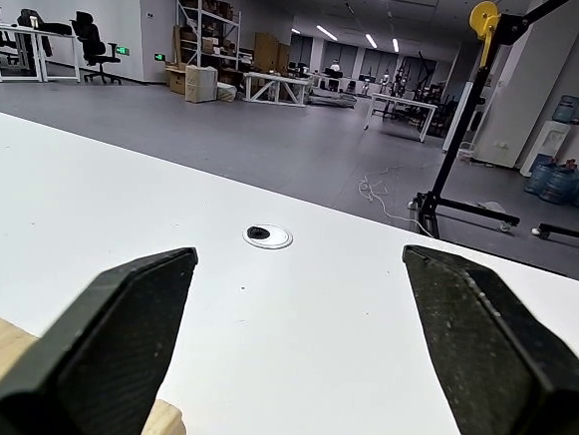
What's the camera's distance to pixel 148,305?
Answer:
That's 7.1 centimetres.
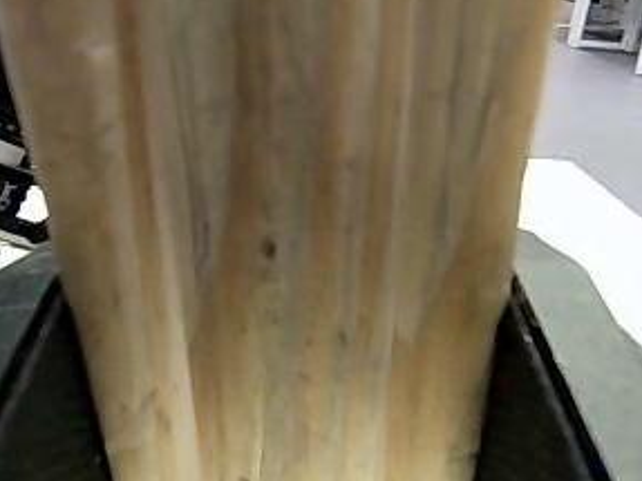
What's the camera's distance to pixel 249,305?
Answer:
That's 6.7 centimetres.
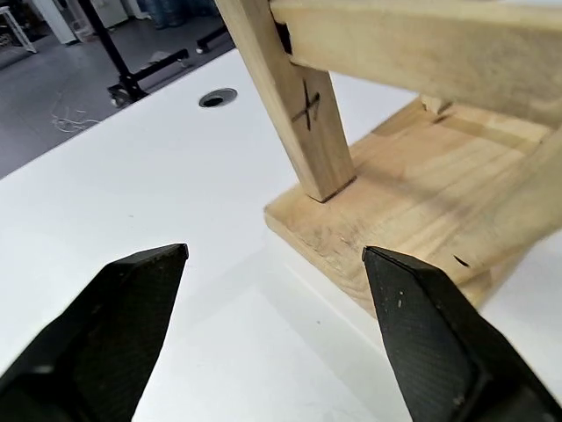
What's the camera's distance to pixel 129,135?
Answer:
That's 36.6 centimetres.
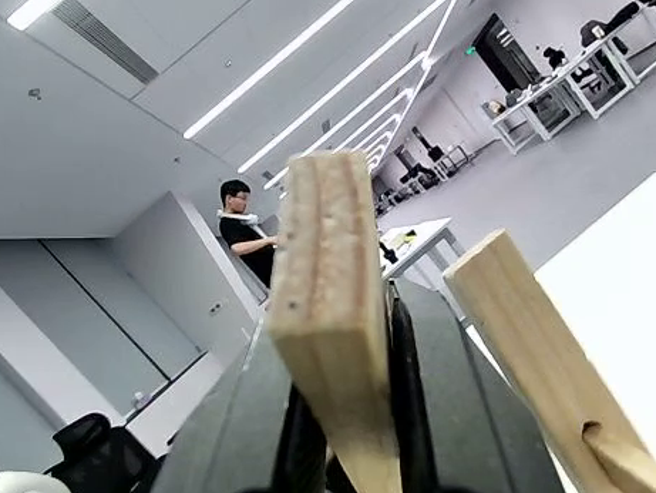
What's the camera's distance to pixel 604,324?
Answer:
That's 50.6 centimetres.
